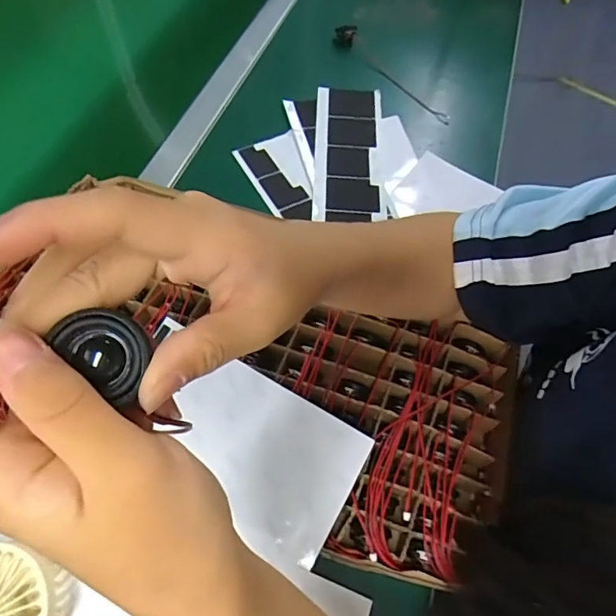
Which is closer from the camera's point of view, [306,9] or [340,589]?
[340,589]

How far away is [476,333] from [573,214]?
0.150 meters

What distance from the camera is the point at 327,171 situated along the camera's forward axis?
54.8 cm

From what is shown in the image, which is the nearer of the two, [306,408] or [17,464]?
[17,464]

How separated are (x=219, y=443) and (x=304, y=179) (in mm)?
322

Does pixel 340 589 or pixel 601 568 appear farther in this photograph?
pixel 340 589

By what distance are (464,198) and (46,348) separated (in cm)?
51.3

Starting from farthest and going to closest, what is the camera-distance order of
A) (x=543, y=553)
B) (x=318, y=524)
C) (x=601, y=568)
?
(x=318, y=524) > (x=543, y=553) > (x=601, y=568)

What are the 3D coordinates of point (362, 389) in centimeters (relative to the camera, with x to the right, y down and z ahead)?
(4.5, 6.6, 39.0)

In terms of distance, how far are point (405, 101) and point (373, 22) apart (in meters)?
0.194

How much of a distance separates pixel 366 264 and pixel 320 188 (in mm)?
305

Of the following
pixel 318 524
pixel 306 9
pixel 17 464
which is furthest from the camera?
pixel 306 9

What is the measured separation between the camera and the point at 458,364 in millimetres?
410

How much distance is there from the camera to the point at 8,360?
0.134 m

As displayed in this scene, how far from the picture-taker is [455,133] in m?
0.628

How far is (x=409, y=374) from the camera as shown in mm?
400

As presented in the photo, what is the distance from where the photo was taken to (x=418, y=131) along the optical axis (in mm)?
621

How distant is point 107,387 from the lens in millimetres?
149

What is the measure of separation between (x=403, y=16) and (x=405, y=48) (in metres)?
0.094

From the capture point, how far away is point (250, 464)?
33.3cm

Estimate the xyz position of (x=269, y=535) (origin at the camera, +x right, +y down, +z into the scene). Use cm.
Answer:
(-2.5, 15.0, 32.1)

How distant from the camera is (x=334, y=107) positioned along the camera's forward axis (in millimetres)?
608

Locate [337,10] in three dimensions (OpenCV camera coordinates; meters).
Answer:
(0.050, -0.502, 0.795)
